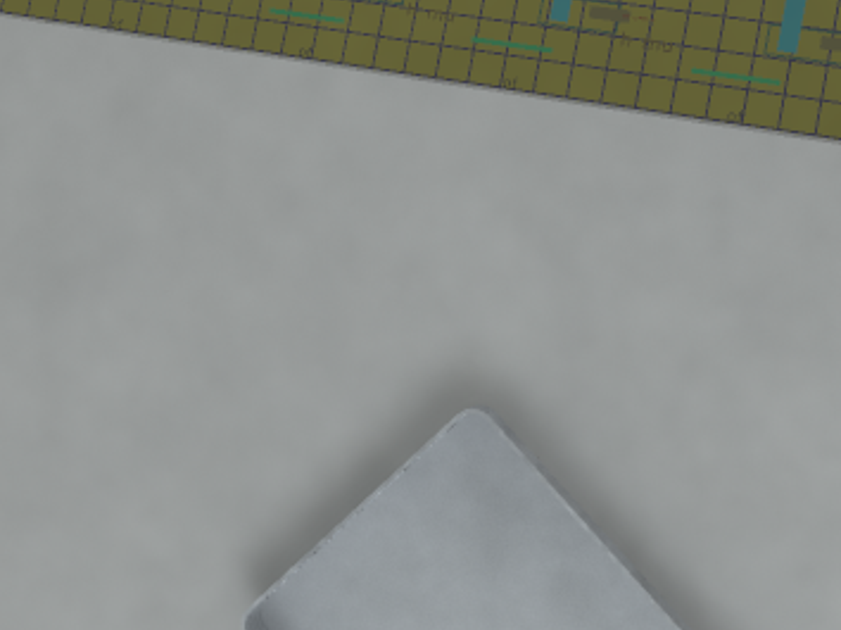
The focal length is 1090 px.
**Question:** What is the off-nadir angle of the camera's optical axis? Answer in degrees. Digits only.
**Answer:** 11

